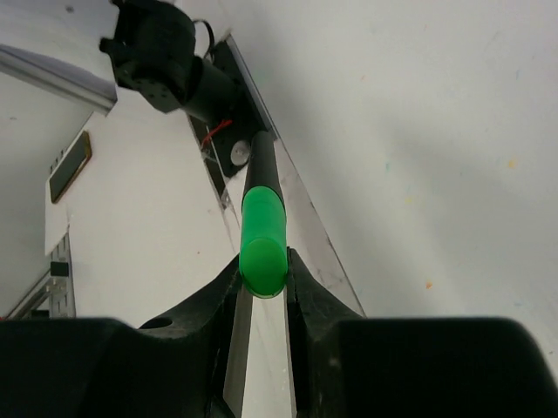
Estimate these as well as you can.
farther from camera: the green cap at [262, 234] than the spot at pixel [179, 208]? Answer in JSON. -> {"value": false}
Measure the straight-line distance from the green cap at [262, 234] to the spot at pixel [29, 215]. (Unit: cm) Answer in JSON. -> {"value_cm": 94.2}
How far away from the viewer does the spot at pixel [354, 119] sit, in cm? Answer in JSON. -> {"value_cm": 31.3}
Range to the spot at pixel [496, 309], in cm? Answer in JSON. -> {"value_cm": 21.5}
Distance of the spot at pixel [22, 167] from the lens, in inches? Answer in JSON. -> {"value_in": 29.3}
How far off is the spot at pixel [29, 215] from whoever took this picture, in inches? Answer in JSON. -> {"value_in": 32.8}
